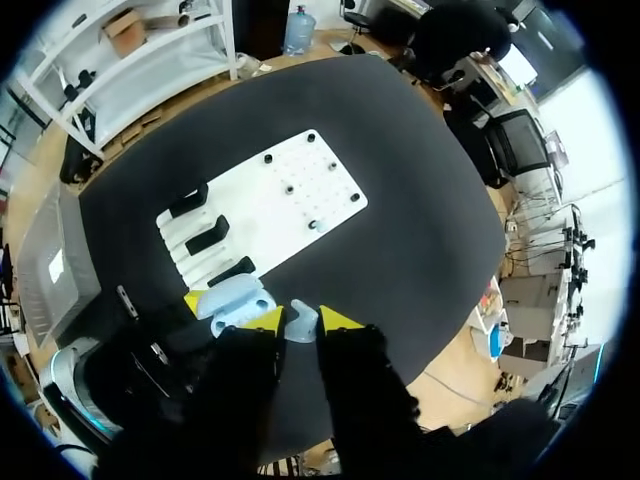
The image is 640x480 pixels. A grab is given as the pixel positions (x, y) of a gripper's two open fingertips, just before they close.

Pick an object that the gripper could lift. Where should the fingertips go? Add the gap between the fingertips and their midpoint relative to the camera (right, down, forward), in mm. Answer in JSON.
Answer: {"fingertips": [[204, 226], [219, 252]], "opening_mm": 43, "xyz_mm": [-132, 8, 270]}

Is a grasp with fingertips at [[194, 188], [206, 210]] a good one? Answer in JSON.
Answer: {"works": true}

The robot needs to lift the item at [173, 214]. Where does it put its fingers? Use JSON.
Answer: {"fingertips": [[187, 192], [198, 216]]}

